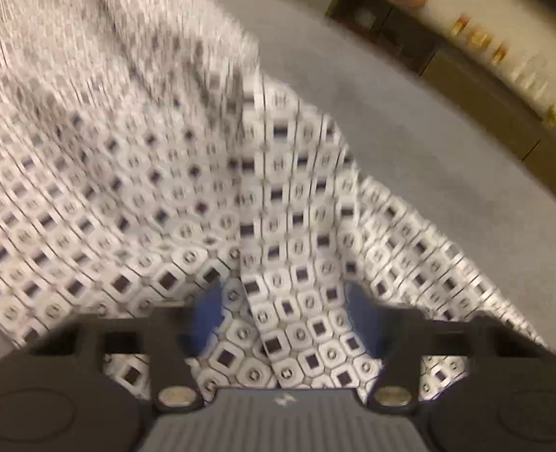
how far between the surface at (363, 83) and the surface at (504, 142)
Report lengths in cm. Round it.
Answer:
approx 130 cm
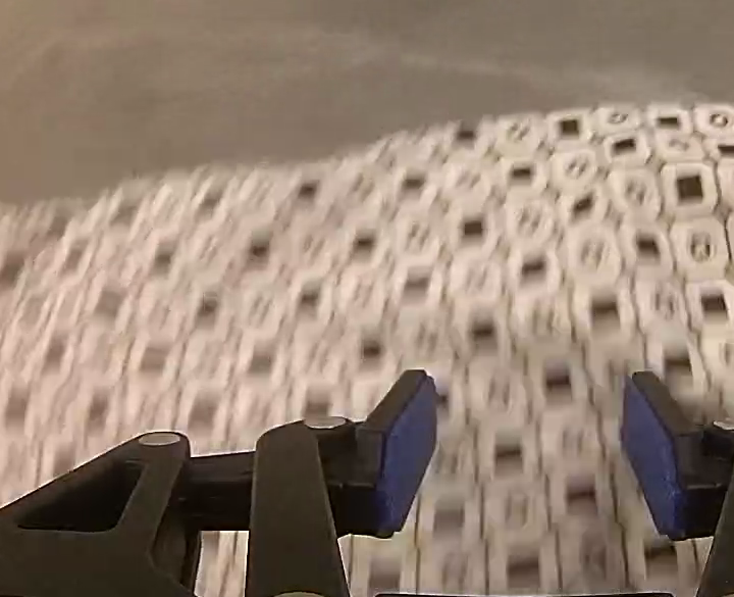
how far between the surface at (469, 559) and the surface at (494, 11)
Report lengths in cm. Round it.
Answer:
approx 20 cm
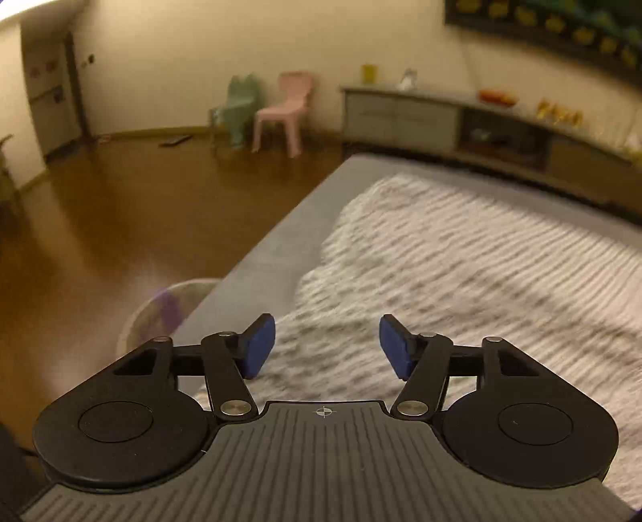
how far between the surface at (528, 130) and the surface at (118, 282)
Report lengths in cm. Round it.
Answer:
approx 222 cm
